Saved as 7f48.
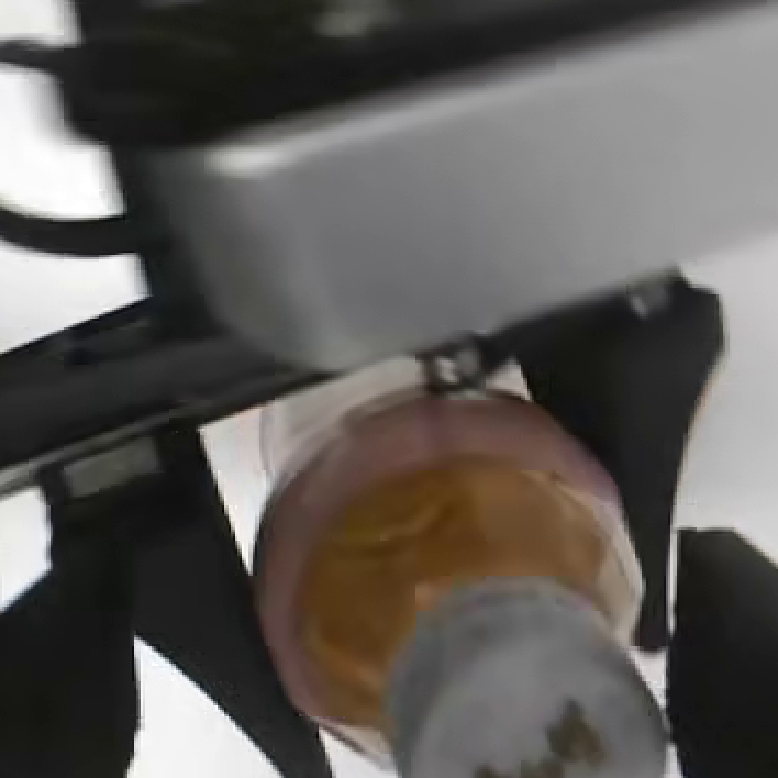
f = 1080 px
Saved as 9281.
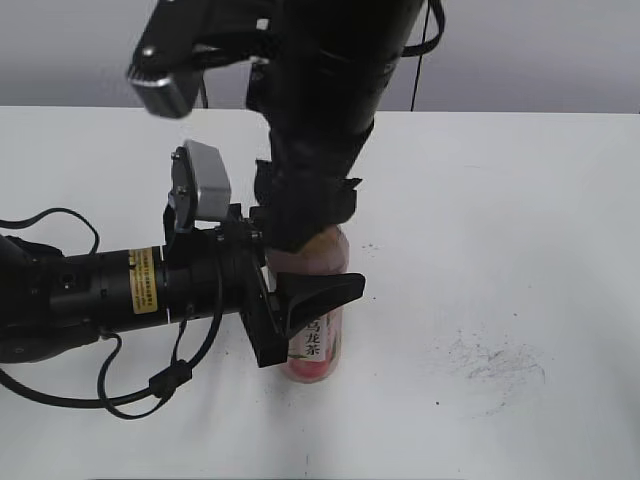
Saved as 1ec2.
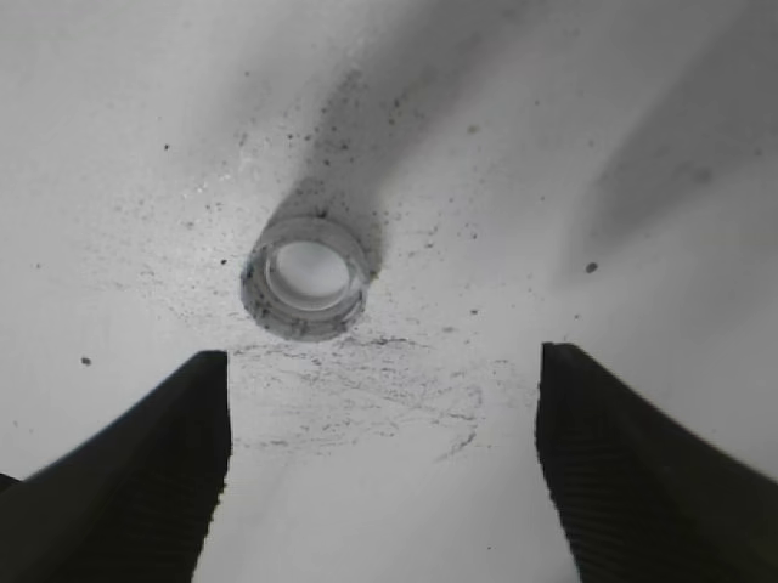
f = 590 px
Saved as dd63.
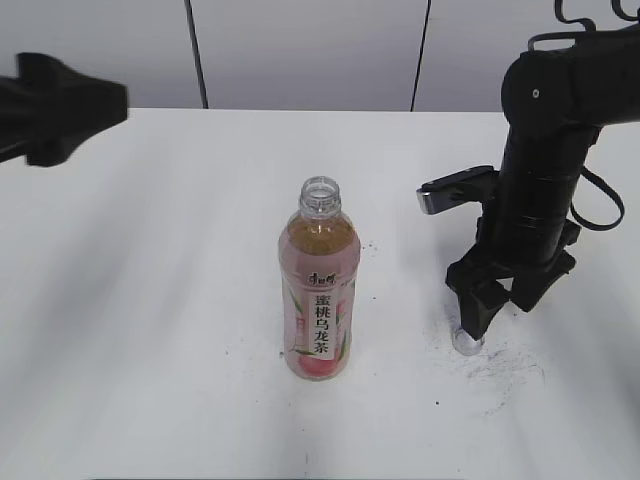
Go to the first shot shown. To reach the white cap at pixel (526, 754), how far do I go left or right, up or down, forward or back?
1.1 centimetres to the right; 0.4 centimetres down; 1.7 centimetres back

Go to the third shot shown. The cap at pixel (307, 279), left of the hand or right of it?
left

